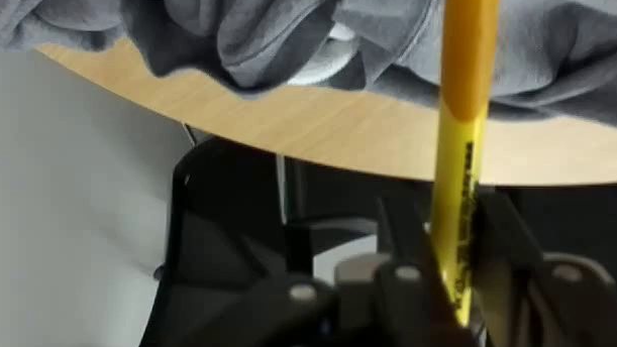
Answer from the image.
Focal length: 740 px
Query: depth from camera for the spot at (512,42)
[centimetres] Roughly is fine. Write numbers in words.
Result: Forty-five centimetres
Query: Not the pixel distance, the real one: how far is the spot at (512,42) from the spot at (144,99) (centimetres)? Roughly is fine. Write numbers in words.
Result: Thirty-three centimetres
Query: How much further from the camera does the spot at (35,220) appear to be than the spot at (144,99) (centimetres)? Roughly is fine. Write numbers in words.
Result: Eighty-three centimetres
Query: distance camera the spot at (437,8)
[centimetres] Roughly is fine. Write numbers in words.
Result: Thirty-six centimetres
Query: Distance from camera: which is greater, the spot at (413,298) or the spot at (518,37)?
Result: The spot at (518,37)
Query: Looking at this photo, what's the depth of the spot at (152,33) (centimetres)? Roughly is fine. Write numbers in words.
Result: Forty-five centimetres
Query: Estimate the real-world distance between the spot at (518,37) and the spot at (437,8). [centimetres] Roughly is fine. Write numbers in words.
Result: Eleven centimetres
